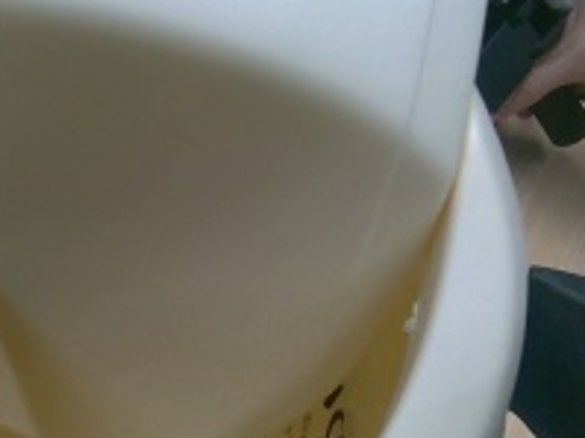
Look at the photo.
Which is at a greater distance from the camera, the surface at (471, 336) or the surface at (574, 230)?
Answer:
surface at (574, 230)
For this image, is the surface at (407, 142) less than 5.3 centimetres away from the camera? (yes/no)
Answer:
no
Depth to the surface at (545, 413), please. Answer in centimetres. Roughly is fine. Just the number.
Answer:
9
In terms of distance to the camera, which is greater: the surface at (583, 345) or the surface at (548, 36)?
Answer:
surface at (548, 36)
Estimate the distance between the camera and the surface at (471, 430). Answer in centimetres. Roughly is fine. Just the number.
Answer:
8
